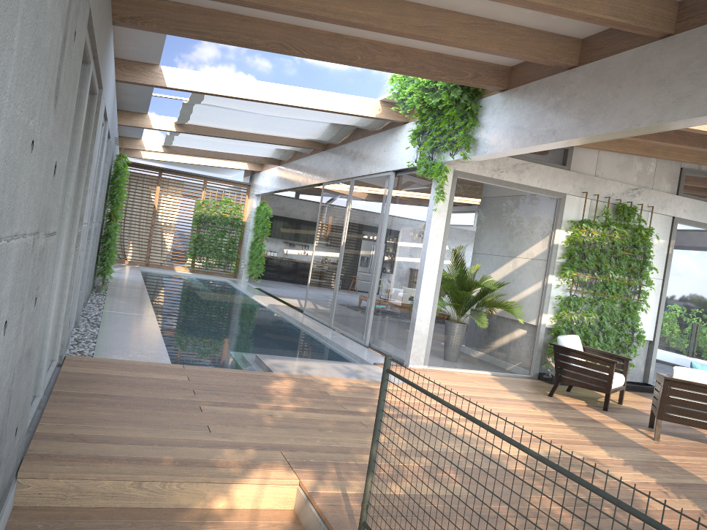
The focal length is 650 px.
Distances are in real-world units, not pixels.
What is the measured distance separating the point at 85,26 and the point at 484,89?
5.27 metres

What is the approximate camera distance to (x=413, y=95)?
27.1 ft

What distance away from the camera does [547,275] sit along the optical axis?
9185mm

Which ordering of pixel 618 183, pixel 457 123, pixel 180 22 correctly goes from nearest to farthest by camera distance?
pixel 180 22, pixel 457 123, pixel 618 183

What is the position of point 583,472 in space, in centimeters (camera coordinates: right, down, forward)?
(172, 156, 489)

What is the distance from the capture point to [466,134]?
7.65 m

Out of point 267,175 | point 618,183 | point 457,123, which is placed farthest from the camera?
point 267,175

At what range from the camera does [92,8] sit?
11.9 feet

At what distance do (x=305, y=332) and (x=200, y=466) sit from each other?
286 inches

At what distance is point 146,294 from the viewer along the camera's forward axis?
12363 millimetres

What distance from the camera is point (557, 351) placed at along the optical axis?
7921 mm

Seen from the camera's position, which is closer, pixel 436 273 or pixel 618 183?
pixel 436 273

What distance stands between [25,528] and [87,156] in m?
3.47

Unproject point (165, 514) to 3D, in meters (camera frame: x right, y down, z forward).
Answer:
(-1.01, 1.34, 3.48)

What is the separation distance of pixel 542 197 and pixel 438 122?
1915 millimetres

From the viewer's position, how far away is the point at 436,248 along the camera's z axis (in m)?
8.51

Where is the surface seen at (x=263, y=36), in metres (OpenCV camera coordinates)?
(-0.87, -2.21, 6.25)

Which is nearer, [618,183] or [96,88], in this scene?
[96,88]

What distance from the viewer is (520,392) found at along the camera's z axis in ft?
26.0

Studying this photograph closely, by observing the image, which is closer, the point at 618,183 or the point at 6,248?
the point at 6,248

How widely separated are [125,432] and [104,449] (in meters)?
0.35

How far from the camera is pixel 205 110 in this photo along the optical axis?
442 inches

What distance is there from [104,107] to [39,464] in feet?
13.7
